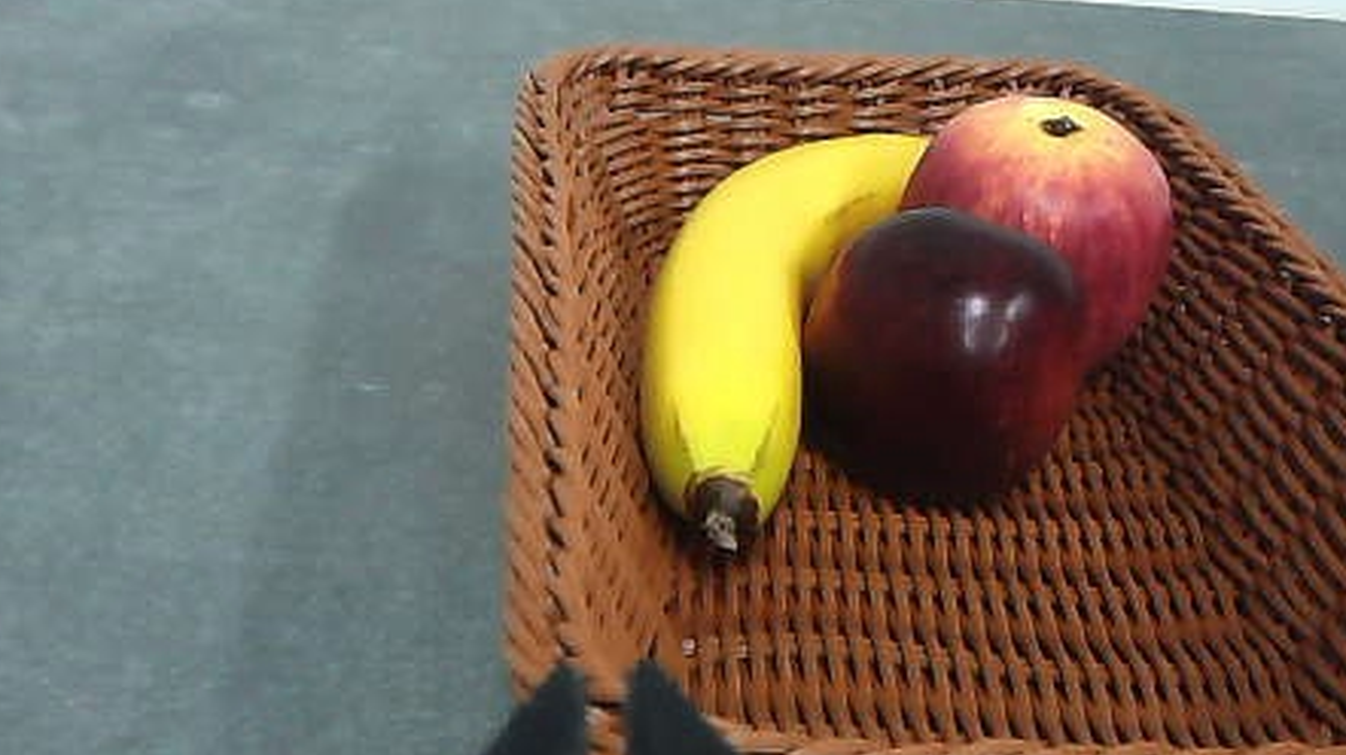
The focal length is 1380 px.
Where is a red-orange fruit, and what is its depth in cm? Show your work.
Location: (1049, 190)
Endpoints: (957, 112), (1152, 297)
Apparent size = √((1152 − 957)² + (297 − 112)²) = 269 px
Actual size ≈ 6.8 cm
Depth = focal length × actual size ÷ apparent size = 1380 × 6.8 ÷ 269 = 34.9 cm
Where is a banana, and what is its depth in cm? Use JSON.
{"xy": [738, 315], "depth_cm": 32.0}
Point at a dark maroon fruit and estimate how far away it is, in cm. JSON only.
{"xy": [942, 348], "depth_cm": 30.1}
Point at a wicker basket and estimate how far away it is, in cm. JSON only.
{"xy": [1317, 589], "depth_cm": 29.2}
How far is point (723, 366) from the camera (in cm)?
30.4
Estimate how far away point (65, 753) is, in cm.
26.4
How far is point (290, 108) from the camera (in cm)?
53.1
